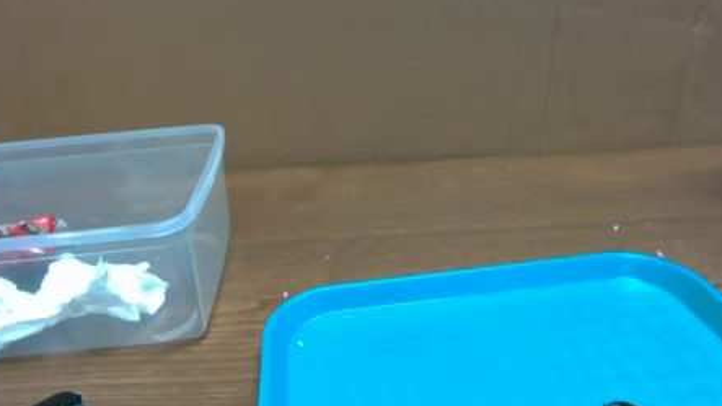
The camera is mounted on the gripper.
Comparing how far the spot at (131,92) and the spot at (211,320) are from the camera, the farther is the spot at (131,92).
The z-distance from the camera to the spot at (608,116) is 60.1 cm.
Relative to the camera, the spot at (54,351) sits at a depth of 35.5 cm.
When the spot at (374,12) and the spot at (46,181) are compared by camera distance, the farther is the spot at (374,12).
